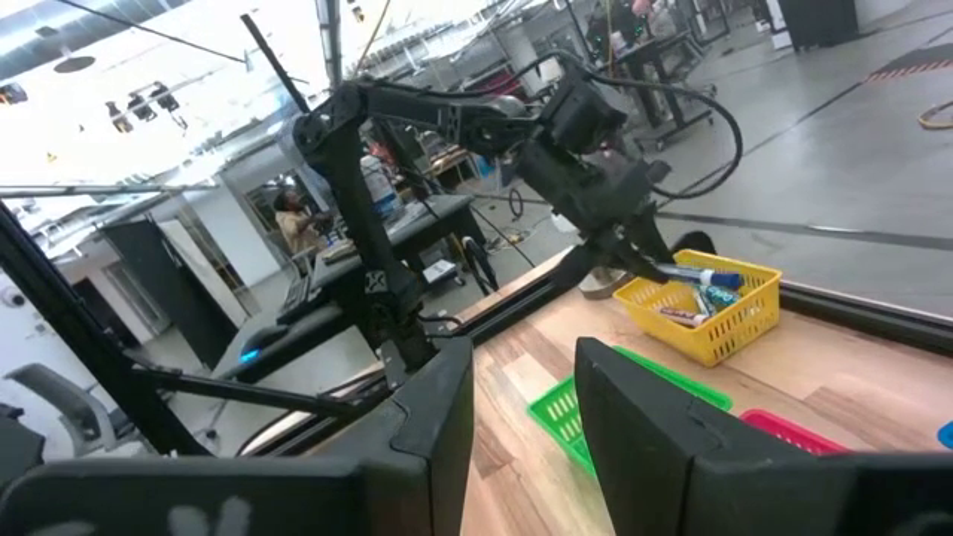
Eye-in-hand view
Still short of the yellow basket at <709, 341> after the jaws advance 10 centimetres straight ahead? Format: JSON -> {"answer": true}
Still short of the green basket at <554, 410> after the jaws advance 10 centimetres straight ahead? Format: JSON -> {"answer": true}
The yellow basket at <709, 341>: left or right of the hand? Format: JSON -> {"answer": "right"}
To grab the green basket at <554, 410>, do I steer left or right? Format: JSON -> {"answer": "right"}
